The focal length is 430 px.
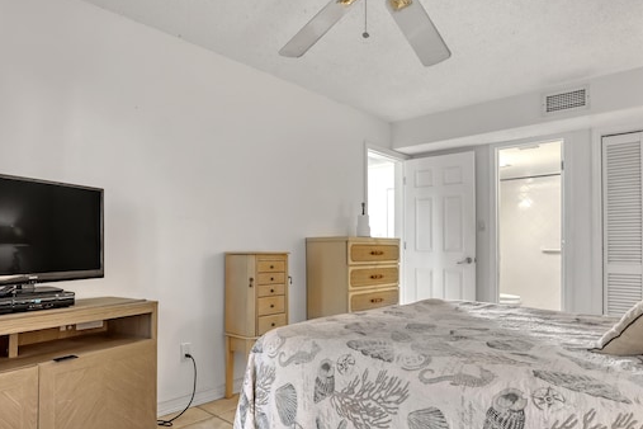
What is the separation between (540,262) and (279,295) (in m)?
4.16

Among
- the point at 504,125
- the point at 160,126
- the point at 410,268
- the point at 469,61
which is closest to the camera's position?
the point at 160,126

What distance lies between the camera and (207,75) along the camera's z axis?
10.1 ft

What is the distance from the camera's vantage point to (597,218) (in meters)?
3.88

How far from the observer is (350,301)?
3.44 metres

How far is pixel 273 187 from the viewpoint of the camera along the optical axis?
11.5 feet

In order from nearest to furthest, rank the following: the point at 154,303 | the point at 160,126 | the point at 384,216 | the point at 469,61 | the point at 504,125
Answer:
the point at 154,303 < the point at 160,126 < the point at 469,61 < the point at 504,125 < the point at 384,216

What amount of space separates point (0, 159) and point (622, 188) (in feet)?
14.8

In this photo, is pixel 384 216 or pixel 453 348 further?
pixel 384 216

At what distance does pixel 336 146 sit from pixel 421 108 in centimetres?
100

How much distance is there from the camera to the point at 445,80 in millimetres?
3712

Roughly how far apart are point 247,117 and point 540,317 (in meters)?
2.40

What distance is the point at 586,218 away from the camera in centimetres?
394

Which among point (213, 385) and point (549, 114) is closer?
point (213, 385)

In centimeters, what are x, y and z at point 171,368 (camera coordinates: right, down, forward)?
(-98, 101, 271)

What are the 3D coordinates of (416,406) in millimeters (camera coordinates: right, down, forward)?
(280, 569, 1245)

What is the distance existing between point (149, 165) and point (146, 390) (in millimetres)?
1351

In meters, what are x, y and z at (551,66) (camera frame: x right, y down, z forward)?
(1.76, -1.13, 3.41)

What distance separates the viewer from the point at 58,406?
1.72 meters

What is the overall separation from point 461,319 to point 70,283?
2048 millimetres

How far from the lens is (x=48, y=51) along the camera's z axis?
7.51ft

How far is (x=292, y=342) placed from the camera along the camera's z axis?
1609 mm

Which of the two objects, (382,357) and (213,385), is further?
(213,385)
